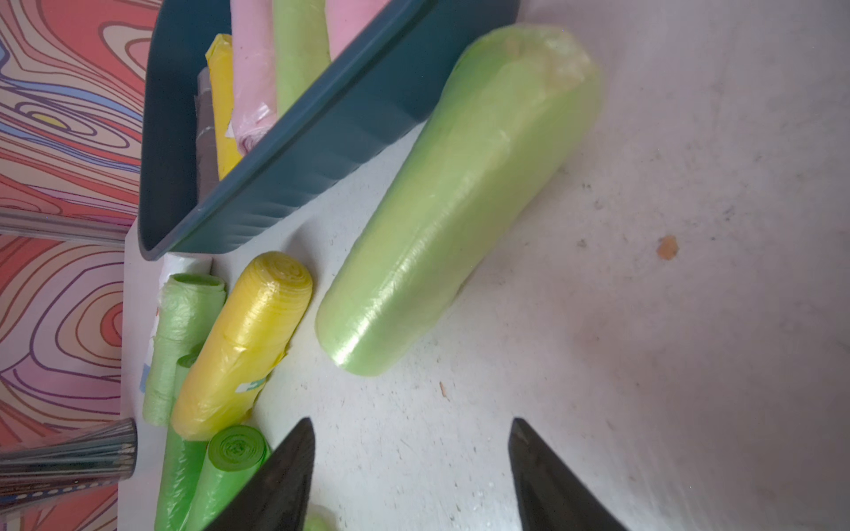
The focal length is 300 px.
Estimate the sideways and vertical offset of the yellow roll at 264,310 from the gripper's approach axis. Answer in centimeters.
10.0 cm left, then 2.7 cm down
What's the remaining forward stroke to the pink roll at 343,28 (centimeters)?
Approximately 13.2 cm
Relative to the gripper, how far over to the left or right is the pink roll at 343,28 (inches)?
1.5 in left
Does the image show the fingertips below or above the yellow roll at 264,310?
Below
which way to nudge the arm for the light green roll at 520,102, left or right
Right
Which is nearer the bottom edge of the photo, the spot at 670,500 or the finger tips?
The spot at 670,500
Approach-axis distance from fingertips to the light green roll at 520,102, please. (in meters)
Approximately 0.051 m
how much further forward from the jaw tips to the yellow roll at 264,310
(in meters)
Approximately 0.104 m
